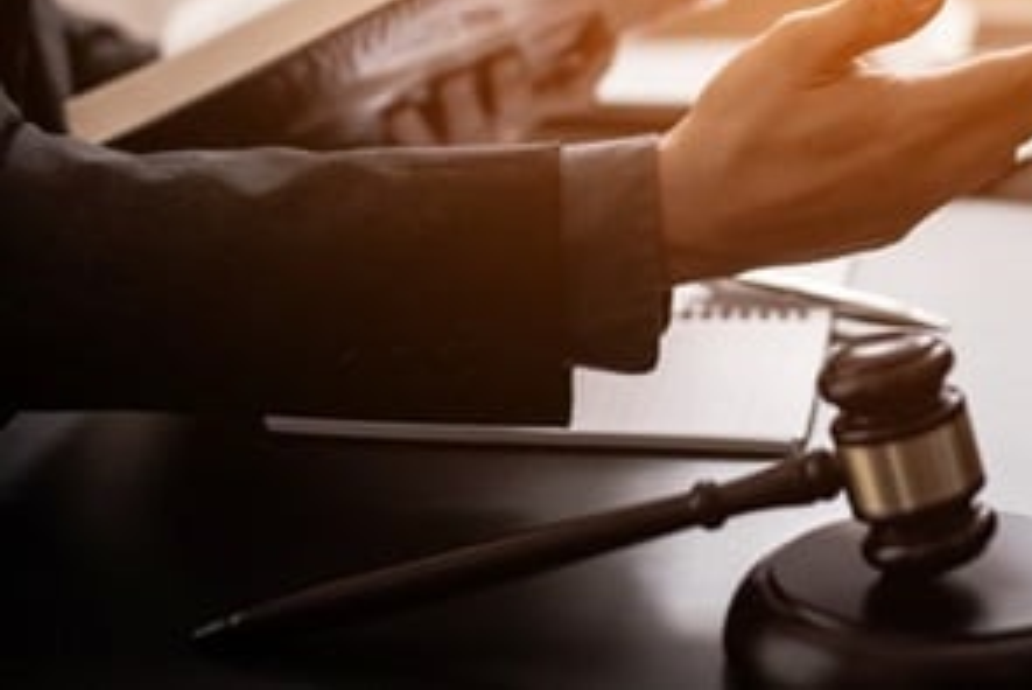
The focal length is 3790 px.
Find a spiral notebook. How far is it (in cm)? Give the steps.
Pixel: (687, 394)
Edges: (274, 429), (827, 337)
Size in pixels = sqrt((827 - 274)^2 + (429 - 337)^2) = 561 px
Actual size ≈ 21.2 cm
Distance = focal length * actual size / size in pixels = 3790 * 21.2 / 561 = 143.2 cm
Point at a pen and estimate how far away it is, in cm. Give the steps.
Pixel: (844, 299)
Edges: (739, 274), (946, 323)
Size in pixels = sqrt((946 - 739)^2 + (323 - 274)^2) = 213 px
Actual size ≈ 8.7 cm
Distance = focal length * actual size / size in pixels = 3790 * 8.7 / 213 = 154.8 cm
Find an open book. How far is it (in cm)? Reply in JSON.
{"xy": [407, 5], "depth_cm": 152.5}
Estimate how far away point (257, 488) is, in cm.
134.8
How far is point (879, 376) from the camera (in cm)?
116.8
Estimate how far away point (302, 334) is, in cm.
128.9
